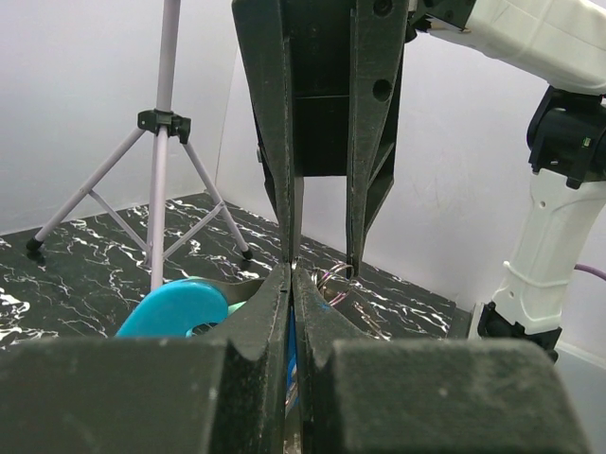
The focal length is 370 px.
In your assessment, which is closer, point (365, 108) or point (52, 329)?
point (365, 108)

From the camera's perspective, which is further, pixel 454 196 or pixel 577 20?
pixel 454 196

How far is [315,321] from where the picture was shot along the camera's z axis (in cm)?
8.9

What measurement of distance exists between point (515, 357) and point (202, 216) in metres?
0.890

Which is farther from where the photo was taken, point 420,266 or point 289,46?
point 420,266

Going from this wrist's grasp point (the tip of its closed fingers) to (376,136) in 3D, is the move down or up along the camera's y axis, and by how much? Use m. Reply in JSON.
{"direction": "up", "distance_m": 0.059}

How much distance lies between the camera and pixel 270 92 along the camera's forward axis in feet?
0.547

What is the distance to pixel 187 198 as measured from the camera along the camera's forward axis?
0.971 meters

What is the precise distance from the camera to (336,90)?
7.40 inches

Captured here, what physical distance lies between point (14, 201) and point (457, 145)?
0.817m

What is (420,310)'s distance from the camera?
28.06 inches

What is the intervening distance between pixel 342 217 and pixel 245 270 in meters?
0.295

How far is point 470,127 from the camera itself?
71.2 cm

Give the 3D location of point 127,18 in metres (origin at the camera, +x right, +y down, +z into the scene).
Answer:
(-0.306, -0.384, 0.665)

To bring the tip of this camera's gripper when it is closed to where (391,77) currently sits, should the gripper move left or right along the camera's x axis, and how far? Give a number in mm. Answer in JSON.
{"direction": "right", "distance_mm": 43}

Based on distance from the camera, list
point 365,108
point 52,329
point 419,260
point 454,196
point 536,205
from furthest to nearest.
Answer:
point 419,260 > point 454,196 > point 52,329 > point 536,205 > point 365,108

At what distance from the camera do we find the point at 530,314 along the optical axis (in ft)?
1.445

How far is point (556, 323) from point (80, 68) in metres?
0.817

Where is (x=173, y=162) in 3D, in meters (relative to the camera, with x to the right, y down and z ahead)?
(-0.301, -0.167, 0.911)

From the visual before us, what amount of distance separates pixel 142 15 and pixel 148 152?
275 millimetres

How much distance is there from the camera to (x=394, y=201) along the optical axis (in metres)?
0.818

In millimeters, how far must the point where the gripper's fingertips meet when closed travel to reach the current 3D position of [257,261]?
600

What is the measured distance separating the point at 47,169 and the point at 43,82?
0.485 ft

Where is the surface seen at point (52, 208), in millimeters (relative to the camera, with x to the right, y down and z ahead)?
(-457, -40, 688)

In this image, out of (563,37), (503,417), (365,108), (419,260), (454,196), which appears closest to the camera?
(503,417)

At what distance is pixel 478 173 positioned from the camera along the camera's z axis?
2.374ft

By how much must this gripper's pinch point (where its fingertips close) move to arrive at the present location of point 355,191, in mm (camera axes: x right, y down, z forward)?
(28, -35, 11)
